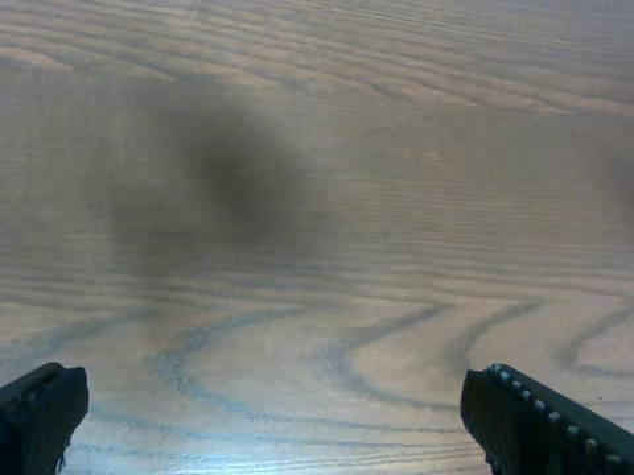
depth at the point at <429, 151> = 37.4 cm
depth at the point at <91, 355> = 25.7 cm
depth at the point at <3, 300> = 25.0 cm
depth at the point at <542, 339> = 35.2 cm
depth at the point at <392, 20> = 40.5 cm
